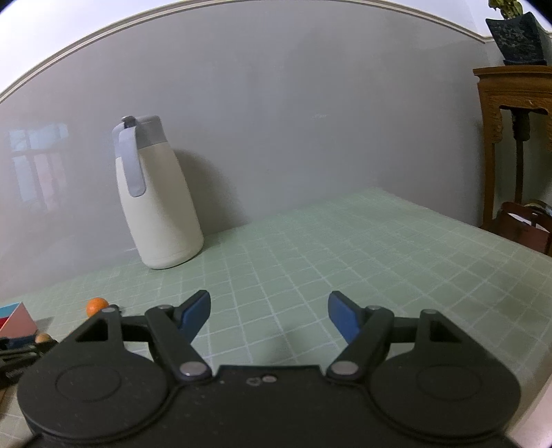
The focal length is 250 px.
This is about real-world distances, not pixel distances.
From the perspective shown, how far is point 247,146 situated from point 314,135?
154 mm

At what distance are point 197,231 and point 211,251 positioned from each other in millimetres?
45

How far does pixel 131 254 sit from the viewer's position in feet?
1.72

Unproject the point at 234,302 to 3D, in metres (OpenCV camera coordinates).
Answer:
(-0.044, 0.081, 0.301)

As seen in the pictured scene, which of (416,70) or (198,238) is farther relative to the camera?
(416,70)

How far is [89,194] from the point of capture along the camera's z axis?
0.46 meters

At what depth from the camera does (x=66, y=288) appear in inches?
16.64

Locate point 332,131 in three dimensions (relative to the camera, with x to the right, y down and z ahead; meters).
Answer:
(0.142, -0.240, 0.544)

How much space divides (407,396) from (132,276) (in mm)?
480

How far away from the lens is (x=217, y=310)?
29.1 centimetres

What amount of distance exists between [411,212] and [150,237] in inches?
18.84

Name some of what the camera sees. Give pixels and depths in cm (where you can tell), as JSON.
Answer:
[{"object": "green grid mat", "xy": [345, 248], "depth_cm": 36.5}, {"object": "brown bag", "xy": [524, 229]}, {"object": "wooden stand", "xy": [520, 127]}]

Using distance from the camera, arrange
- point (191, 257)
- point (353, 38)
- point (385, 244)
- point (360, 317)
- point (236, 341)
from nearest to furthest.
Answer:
1. point (360, 317)
2. point (236, 341)
3. point (385, 244)
4. point (191, 257)
5. point (353, 38)

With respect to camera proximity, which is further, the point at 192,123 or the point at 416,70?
the point at 416,70

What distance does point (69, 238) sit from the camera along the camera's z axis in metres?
0.48

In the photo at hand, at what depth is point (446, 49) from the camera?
0.52 meters

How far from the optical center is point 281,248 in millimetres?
414

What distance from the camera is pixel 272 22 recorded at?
431 mm
